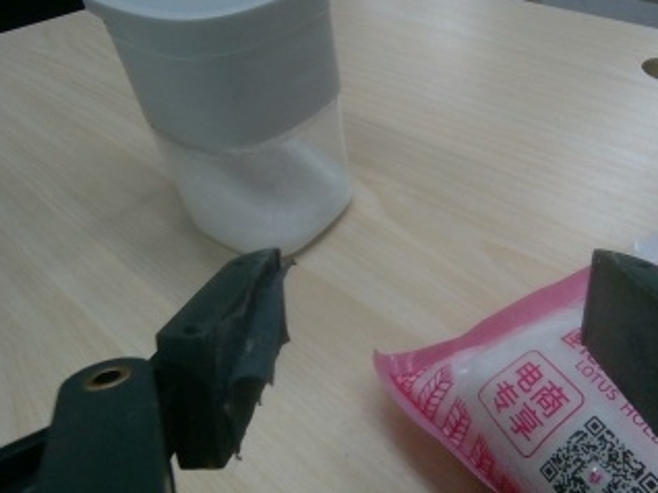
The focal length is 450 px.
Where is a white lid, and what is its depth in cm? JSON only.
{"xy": [178, 25], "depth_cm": 14.2}
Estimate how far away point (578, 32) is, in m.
0.41
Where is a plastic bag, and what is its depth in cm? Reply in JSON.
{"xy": [507, 390], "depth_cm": 13.2}
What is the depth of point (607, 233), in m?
0.23
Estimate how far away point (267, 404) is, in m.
0.17
